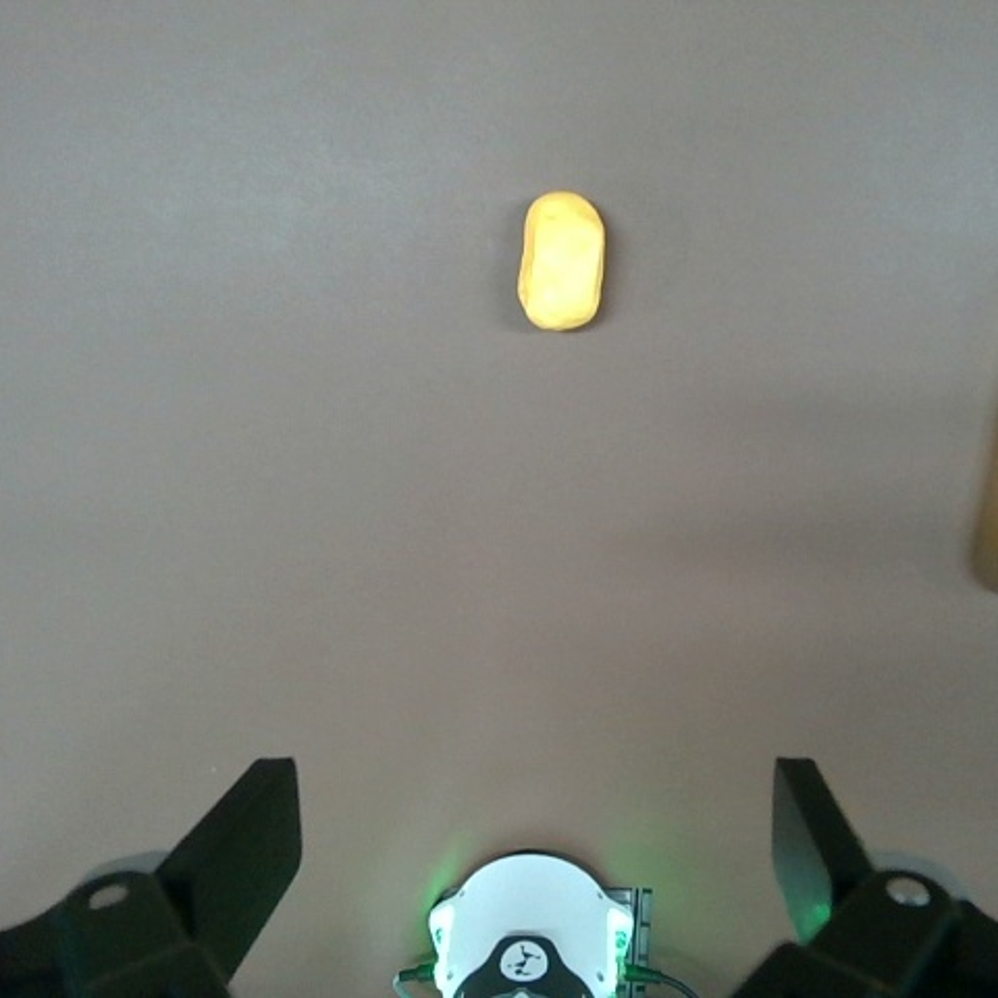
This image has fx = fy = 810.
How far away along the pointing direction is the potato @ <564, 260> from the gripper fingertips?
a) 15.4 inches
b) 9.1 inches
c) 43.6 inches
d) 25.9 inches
a) 15.4 inches
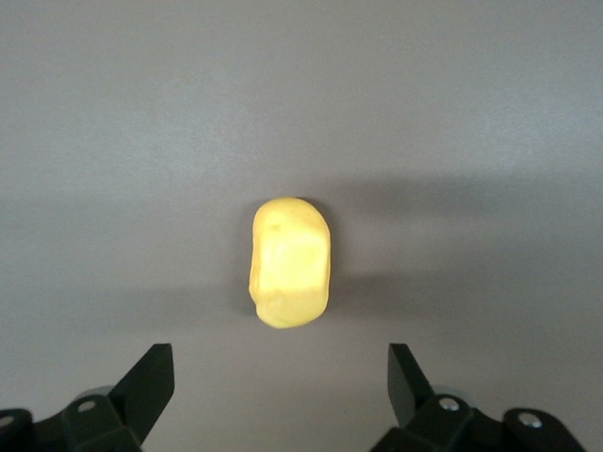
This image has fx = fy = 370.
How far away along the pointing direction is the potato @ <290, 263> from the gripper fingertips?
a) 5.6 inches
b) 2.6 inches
b) 2.6 inches
